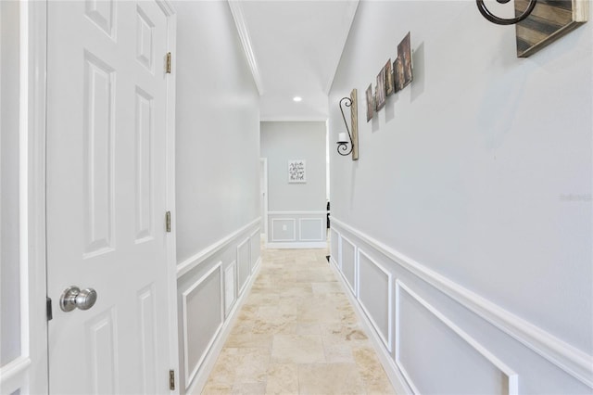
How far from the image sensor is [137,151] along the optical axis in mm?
1039

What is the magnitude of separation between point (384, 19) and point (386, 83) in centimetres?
50

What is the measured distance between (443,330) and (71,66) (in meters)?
1.59

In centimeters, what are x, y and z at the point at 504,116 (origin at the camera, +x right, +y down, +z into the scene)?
(61, -24, 78)

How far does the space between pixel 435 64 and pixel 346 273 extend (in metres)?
2.52

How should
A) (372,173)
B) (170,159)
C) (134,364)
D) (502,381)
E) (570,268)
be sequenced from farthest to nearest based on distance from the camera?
(372,173) > (170,159) > (134,364) > (502,381) > (570,268)

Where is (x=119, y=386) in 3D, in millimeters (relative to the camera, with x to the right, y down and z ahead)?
(-617, 659, 932)

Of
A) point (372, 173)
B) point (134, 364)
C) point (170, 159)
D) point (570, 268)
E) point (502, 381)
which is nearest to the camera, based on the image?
point (570, 268)

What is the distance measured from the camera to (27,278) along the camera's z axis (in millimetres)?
595

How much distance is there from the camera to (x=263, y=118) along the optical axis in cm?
586

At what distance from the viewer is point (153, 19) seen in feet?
3.71

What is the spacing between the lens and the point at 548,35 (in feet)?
2.06

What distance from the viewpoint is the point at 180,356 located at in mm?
1362

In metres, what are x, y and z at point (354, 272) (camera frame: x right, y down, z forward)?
(0.59, 0.76, 2.70)

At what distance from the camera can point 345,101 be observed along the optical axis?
3.12m

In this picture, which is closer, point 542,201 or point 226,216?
point 542,201

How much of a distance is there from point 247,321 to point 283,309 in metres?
0.42

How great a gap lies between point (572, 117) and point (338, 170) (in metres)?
2.95

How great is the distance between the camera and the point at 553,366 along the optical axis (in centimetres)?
64

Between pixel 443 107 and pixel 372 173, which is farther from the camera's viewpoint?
pixel 372 173

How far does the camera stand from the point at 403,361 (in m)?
1.52

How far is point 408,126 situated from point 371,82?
0.81 metres
